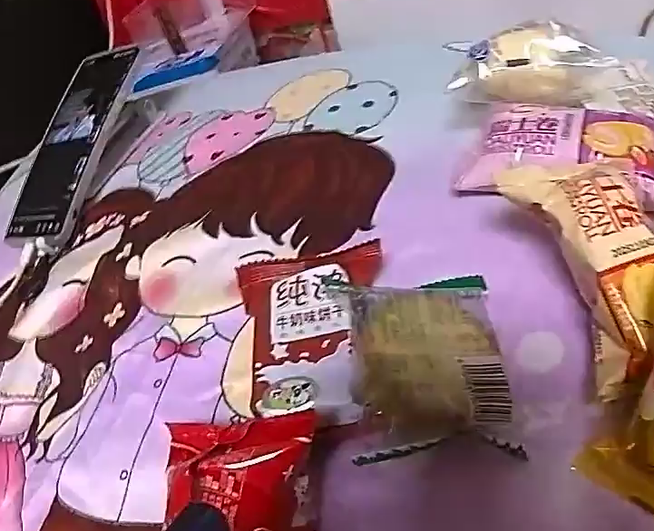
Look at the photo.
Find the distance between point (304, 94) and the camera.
38.1 centimetres
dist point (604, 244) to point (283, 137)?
22.7 centimetres
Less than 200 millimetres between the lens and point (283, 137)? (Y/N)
N
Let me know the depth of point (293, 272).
22.8 centimetres
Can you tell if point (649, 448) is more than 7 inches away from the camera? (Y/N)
N
